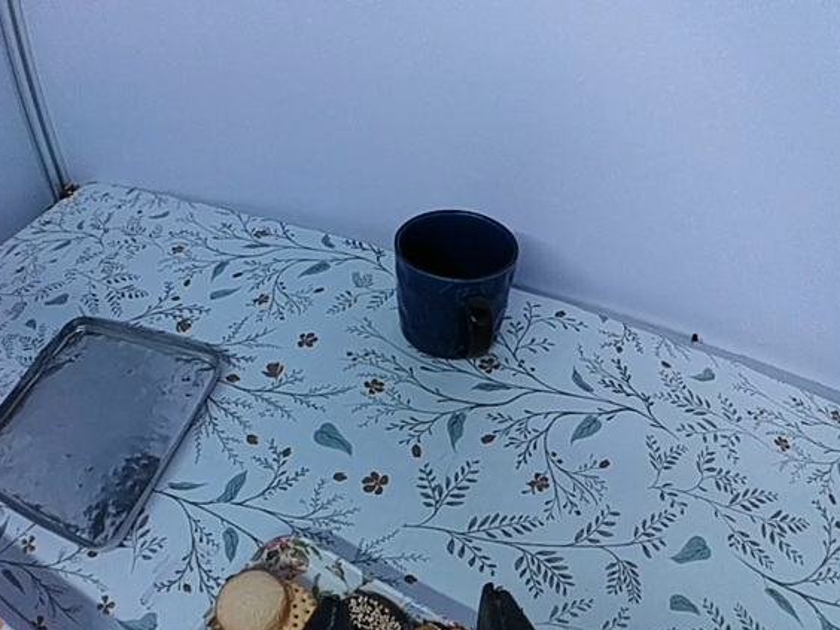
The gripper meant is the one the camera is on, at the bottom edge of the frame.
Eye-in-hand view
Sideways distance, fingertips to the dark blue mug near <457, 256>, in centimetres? right by 4.0 cm
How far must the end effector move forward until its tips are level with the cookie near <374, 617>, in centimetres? ~9.8 cm
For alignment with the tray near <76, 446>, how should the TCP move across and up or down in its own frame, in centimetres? left by 25.1 cm, down by 11.4 cm
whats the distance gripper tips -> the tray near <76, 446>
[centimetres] ~34.2 cm
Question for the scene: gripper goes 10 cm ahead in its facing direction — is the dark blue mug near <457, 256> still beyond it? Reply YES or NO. YES
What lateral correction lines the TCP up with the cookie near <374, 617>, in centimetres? left by 1.8 cm
